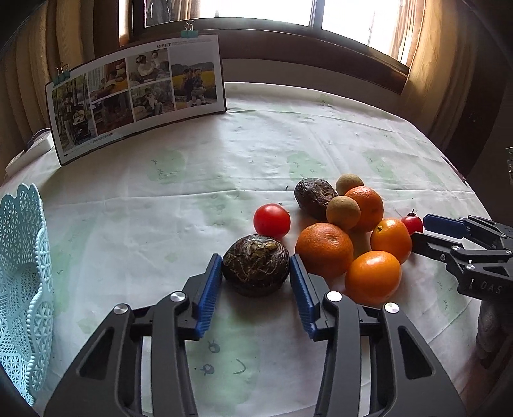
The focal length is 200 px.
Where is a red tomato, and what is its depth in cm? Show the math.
Position in the image: (272, 220)
Endpoints: (254, 215), (291, 225)
Apparent size = √((291 - 254)² + (225 - 215)²) = 38 px
True size ≈ 2.7 cm
Distance from the camera = focal length · true size / apparent size = 200 · 2.7 / 38 = 14.2 cm
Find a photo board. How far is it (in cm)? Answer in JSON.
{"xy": [138, 96], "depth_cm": 21.7}
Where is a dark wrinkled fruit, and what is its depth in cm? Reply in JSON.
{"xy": [256, 265], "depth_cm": 10.9}
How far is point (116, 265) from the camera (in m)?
0.118
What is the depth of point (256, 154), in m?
0.217
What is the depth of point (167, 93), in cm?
23.7
